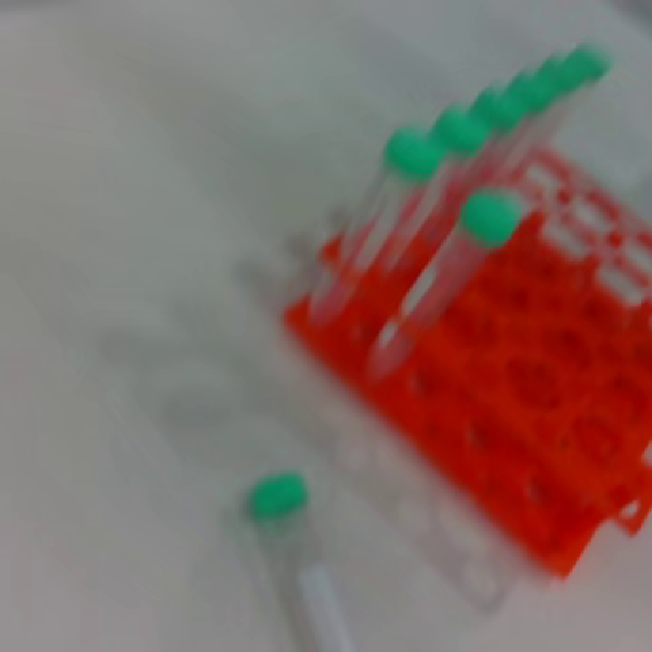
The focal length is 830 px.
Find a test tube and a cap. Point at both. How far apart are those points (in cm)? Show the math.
Test tube: at (279, 496), depth ≈ 33.2 cm
Cap: at (459, 129), depth ≈ 35.4 cm
Offset in the image plane ≈ 17.0 cm
Depth offset = 35.4 - 33.2 = 2.2 cm
Total distance = √(offset in the image plane² + depth offset²) = √(17.0² + 2.2²) = 17.1 cm
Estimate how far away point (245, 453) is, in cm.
34.0
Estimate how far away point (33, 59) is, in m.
0.444
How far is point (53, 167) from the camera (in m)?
0.398
